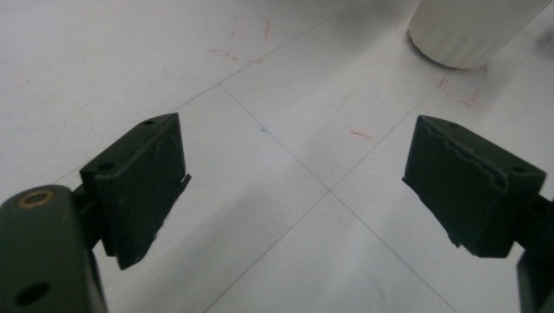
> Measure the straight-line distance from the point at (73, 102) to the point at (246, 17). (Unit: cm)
12.5 cm
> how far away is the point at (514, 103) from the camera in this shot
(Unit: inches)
7.5 in, roughly.
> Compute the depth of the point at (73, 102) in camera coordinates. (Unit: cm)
Approximately 15.7 cm.
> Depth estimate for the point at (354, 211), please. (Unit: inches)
It's roughly 5.7 in from the lens.
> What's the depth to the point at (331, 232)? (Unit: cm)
Roughly 13.7 cm from the viewpoint.
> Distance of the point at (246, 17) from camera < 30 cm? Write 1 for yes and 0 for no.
1
